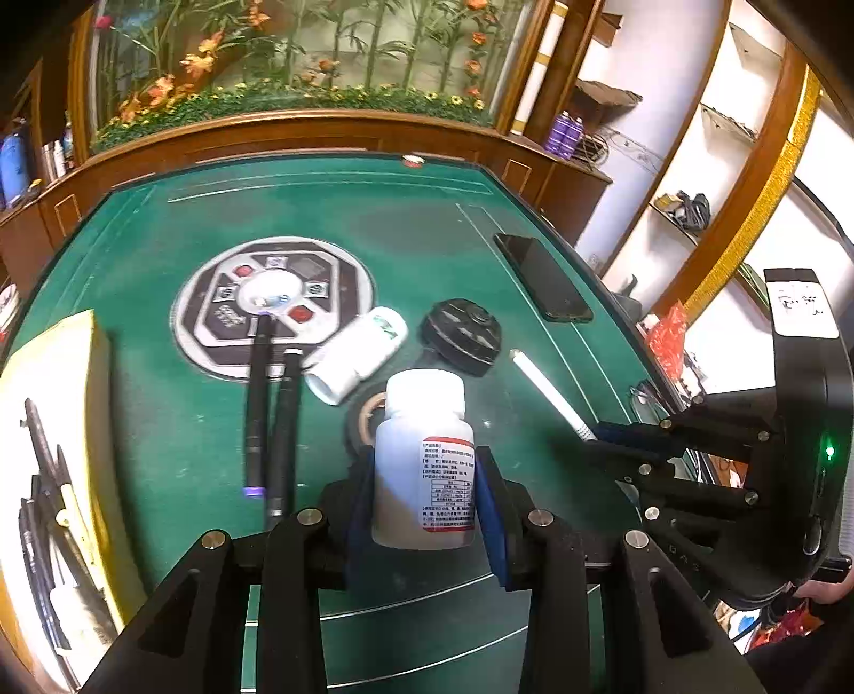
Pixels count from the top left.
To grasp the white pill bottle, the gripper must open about 0.033 m.
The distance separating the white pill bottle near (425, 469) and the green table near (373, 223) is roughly 0.357 m.
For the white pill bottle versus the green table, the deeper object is the green table.
